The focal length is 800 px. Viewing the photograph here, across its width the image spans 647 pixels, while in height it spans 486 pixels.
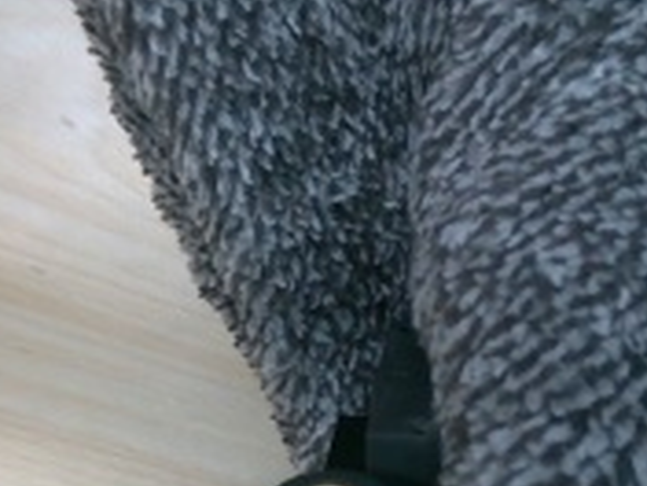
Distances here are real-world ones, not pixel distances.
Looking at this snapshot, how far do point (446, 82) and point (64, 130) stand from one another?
0.109 meters

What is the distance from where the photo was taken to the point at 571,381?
0.068 meters

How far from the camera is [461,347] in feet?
0.247

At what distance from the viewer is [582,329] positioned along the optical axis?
6.9 cm

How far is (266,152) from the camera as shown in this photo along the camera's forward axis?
0.099 m

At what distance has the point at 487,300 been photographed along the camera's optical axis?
0.243 ft

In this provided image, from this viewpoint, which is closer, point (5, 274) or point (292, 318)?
point (292, 318)

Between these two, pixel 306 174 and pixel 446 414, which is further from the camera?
pixel 306 174

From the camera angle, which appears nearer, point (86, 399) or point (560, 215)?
point (560, 215)

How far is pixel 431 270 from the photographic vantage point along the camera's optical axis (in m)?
0.082

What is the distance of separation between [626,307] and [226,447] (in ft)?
0.317

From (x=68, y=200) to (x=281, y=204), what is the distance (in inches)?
3.27

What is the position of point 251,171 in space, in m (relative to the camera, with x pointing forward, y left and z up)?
(0.099, 0.008, 0.008)

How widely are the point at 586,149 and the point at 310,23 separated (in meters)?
0.037

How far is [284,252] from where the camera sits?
0.101 metres

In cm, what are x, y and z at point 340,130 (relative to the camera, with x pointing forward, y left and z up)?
(9.8, -0.2, 1.3)

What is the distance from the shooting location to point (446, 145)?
8.6 cm
